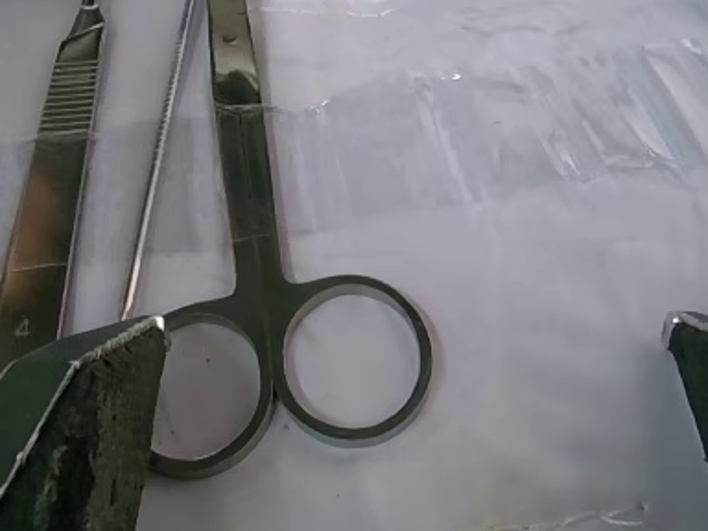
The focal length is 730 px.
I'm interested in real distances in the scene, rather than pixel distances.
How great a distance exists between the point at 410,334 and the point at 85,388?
53mm

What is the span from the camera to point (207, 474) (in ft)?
0.320

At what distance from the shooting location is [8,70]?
16.0 centimetres

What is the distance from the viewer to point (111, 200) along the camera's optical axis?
134 mm

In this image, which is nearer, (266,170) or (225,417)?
(225,417)

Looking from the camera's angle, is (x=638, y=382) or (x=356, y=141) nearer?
(x=638, y=382)

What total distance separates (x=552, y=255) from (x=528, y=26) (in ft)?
0.209

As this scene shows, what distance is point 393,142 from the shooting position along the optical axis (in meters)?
0.139

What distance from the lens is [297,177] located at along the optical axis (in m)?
0.135

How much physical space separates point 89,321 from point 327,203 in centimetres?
4.5

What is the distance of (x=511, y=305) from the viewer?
0.113 meters

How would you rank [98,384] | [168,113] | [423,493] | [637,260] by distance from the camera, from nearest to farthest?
[98,384] < [423,493] < [637,260] < [168,113]

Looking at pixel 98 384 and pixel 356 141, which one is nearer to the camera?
pixel 98 384

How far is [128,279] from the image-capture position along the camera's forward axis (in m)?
0.121

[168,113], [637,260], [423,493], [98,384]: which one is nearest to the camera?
[98,384]

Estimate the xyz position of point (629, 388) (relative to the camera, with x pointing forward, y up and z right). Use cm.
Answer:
(10.3, -1.7, 3.9)

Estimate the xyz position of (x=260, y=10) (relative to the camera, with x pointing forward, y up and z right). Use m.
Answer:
(0.167, 0.058, -0.021)

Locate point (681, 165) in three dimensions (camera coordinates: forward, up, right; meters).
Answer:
(0.130, 0.018, 0.058)

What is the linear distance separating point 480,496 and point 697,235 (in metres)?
0.059

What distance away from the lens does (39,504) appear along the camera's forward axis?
61 millimetres

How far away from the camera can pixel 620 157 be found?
0.434 feet

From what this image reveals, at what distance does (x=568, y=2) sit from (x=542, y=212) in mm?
64

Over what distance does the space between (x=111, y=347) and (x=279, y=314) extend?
0.110ft
